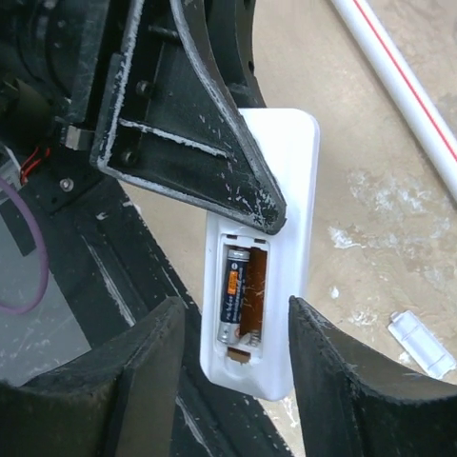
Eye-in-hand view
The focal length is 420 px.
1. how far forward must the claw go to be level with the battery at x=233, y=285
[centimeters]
3.0 centimeters
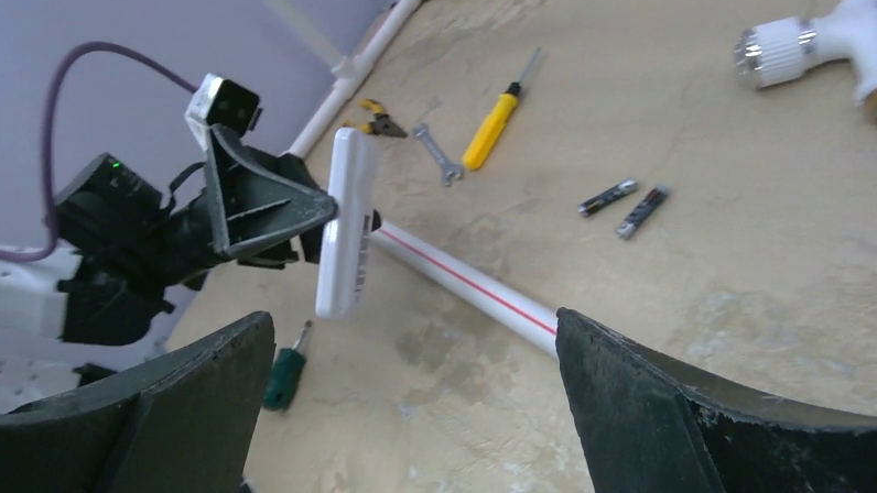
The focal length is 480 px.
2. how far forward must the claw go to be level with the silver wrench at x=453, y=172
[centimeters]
29.5 centimeters
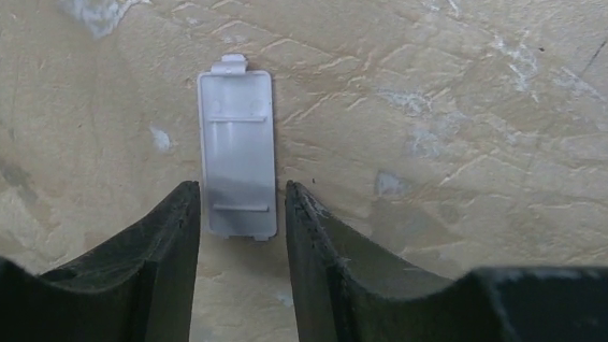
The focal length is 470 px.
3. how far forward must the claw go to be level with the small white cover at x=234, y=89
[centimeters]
2.5 centimeters
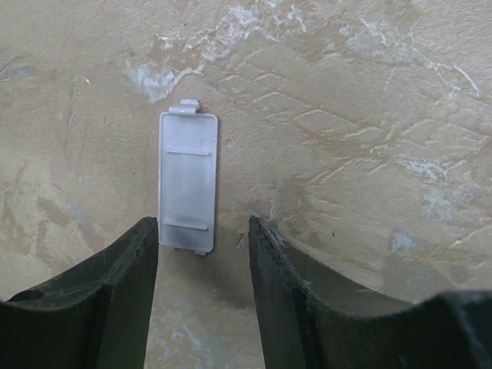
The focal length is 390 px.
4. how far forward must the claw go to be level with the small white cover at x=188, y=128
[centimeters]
3.1 centimeters
